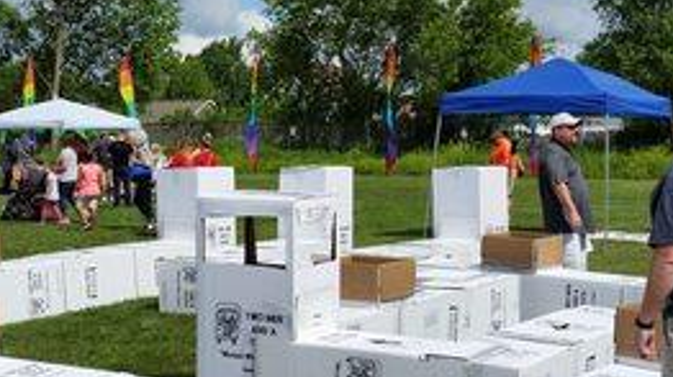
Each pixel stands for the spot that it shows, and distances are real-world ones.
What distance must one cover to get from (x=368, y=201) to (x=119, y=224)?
6967mm

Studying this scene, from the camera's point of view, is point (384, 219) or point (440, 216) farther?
point (384, 219)

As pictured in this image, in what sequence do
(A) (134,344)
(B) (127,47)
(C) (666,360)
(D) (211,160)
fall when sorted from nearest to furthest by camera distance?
(C) (666,360), (A) (134,344), (D) (211,160), (B) (127,47)

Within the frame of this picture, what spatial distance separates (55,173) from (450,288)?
436 inches

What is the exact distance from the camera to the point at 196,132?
4729 cm

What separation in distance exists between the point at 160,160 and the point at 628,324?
49.4 ft

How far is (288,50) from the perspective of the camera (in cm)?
5759

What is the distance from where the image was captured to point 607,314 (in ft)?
21.2

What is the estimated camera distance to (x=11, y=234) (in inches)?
591

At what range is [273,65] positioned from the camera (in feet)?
191

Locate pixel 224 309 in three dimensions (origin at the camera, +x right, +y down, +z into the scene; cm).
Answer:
(-58, 63, 557)

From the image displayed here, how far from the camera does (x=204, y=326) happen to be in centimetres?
568

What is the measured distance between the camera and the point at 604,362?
5.76 m

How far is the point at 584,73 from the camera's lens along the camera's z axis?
13.4 metres

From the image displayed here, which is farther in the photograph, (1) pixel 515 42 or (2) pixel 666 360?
(1) pixel 515 42

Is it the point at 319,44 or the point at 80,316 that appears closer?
the point at 80,316

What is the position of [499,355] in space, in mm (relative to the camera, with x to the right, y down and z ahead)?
(775, 794, 5137)

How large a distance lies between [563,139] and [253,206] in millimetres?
4238

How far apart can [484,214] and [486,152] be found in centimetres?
2750

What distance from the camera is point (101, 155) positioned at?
71.1 ft

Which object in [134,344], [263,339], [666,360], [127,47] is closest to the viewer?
[666,360]

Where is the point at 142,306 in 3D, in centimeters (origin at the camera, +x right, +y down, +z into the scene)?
(-169, 103, 931)

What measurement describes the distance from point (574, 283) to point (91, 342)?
3.51 m
